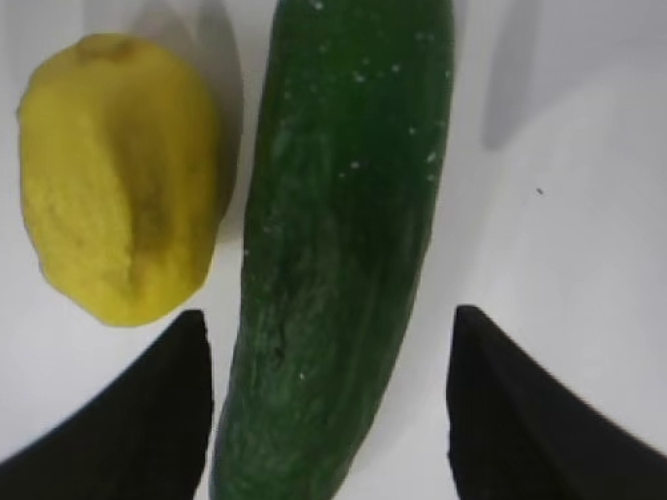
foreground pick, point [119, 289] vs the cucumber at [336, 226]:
The cucumber at [336, 226]
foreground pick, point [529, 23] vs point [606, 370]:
Point [529, 23]
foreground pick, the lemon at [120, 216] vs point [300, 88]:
Point [300, 88]
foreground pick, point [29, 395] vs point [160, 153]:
Point [160, 153]
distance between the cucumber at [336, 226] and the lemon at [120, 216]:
57mm
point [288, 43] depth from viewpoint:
140mm
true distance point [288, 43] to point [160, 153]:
44mm
